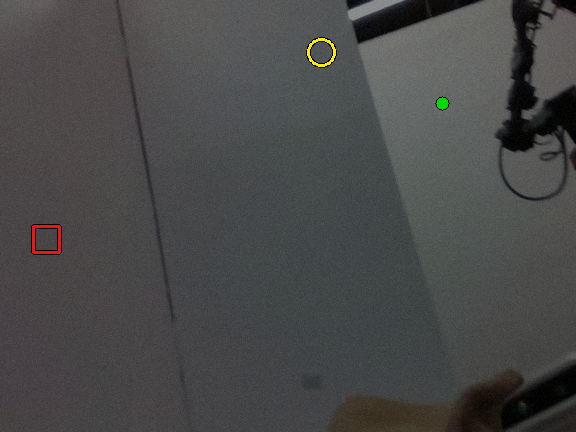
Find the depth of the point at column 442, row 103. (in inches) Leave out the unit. 65.7
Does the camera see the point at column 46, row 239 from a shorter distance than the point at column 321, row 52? yes
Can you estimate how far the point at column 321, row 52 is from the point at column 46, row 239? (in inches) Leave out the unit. 19.7
